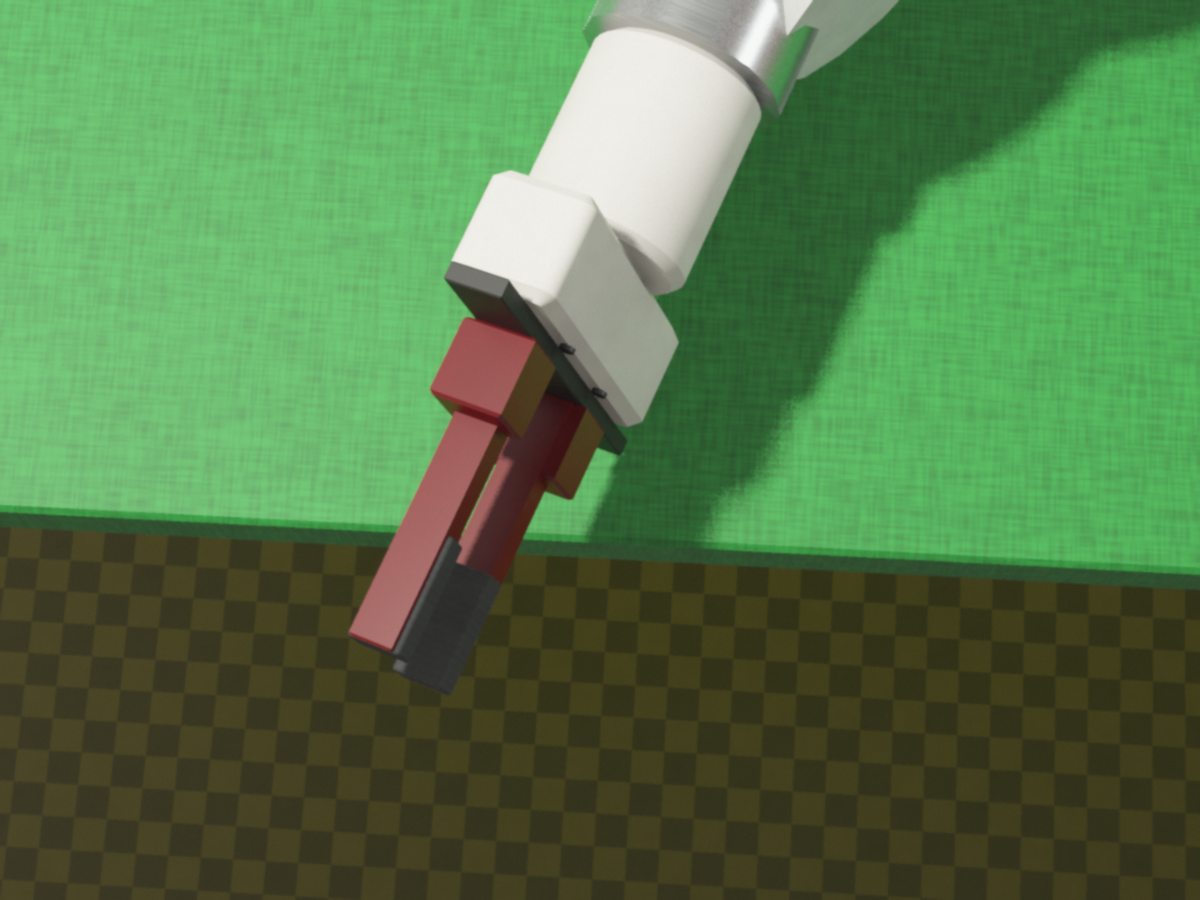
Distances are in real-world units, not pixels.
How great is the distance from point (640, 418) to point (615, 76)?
0.107 metres

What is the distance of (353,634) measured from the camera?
0.661m

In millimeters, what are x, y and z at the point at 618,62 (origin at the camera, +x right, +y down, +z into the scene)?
(5, -113, 700)

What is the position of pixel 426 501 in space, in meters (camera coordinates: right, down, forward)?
(-0.048, 0.014, 0.669)

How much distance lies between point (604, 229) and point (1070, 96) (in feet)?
0.737

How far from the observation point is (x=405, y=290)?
80.3cm

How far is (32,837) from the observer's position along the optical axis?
168.6 cm

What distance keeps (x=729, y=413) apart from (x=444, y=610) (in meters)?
0.142

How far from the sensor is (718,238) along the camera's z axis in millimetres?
806

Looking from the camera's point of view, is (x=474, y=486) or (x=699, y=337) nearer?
(x=474, y=486)

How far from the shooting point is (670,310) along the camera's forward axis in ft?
2.625

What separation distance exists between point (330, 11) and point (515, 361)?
0.715ft

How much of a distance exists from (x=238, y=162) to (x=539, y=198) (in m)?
0.187

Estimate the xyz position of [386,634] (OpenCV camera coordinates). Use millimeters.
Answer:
(-58, 51, 658)

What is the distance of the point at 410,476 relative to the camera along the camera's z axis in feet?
2.585

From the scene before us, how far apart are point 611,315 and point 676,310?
111mm

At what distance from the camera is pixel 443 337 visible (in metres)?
0.799

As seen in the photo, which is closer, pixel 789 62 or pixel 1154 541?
pixel 789 62

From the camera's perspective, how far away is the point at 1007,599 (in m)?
1.717

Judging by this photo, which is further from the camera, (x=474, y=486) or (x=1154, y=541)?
(x=1154, y=541)

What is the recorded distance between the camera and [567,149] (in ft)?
2.281
